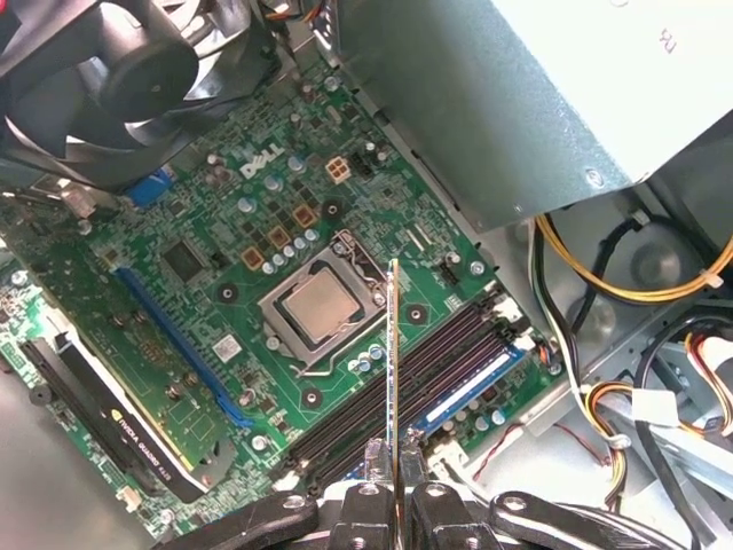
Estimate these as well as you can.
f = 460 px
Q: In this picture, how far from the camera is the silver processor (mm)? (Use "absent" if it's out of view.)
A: 252
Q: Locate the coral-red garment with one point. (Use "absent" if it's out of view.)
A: absent
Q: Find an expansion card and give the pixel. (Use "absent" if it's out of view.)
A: 104,401
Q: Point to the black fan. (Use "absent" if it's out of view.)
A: 127,69
